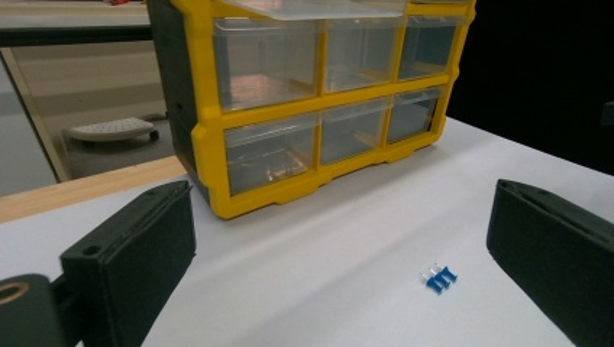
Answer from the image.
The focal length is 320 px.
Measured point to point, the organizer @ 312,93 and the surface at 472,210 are 24 cm apart.
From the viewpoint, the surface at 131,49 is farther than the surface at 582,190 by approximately 81 cm.
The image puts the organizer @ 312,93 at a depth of 34 cm.
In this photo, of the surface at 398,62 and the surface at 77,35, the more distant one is the surface at 77,35.
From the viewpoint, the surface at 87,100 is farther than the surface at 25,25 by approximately 24 cm.
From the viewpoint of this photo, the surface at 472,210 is 38 cm away.
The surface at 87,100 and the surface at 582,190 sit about 152 cm from each other.
